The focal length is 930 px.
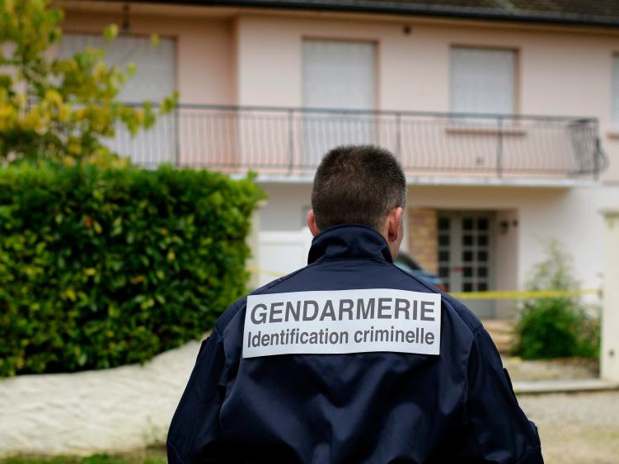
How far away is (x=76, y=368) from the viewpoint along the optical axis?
7738mm

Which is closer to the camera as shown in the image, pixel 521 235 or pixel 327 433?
pixel 327 433

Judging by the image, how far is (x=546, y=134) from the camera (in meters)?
19.6

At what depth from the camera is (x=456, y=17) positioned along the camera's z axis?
18.6 m

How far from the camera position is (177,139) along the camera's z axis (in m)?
18.2

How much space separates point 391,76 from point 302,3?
2.46 m

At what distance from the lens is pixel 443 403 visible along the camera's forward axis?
2278mm

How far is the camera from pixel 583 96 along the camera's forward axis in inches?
777

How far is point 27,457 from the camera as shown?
7.58 meters

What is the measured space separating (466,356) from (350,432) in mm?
352

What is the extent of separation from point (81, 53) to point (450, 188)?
10811 mm

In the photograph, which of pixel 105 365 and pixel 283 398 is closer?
pixel 283 398

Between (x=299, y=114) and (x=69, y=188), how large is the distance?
36.4 ft

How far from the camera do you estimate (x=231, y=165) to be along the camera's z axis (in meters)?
18.3

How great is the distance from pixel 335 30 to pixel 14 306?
12277 millimetres

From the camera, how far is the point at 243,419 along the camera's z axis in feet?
7.63

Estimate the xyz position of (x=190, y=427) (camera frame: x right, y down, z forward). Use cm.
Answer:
(-32, 52, 248)

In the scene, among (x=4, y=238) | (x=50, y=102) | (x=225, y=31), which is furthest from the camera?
(x=225, y=31)

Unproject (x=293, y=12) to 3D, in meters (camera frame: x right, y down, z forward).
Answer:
(-0.31, -4.21, 17.96)

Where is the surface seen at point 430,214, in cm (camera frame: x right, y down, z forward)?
(255, -36, 1941)

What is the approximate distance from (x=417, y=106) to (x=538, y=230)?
3686 millimetres

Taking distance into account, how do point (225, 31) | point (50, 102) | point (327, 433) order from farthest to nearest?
1. point (225, 31)
2. point (50, 102)
3. point (327, 433)

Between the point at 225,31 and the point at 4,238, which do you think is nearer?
the point at 4,238
